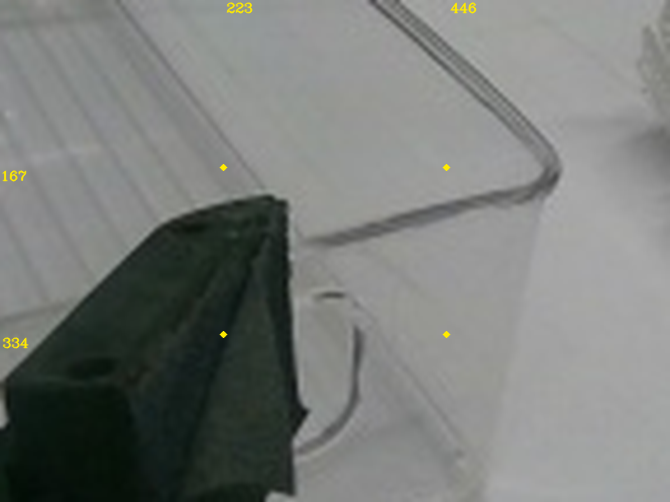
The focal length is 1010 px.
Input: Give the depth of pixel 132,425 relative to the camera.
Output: Its depth is about 3.0 inches.
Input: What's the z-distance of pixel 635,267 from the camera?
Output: Close to 10.2 inches.
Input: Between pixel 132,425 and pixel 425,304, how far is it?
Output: Just about 3.2 inches.
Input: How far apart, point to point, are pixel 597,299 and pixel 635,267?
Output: Roughly 0.7 inches in a straight line.
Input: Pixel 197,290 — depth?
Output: It's about 3.6 inches away.
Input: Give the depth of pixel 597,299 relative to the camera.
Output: Roughly 9.8 inches from the viewpoint.
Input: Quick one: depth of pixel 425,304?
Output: About 6.0 inches from the camera.
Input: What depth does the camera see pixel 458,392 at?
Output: Somewhere near 6.7 inches.
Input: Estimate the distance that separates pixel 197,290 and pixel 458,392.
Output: Close to 3.5 inches.
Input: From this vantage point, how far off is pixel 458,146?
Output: I'd estimate 7.1 inches.
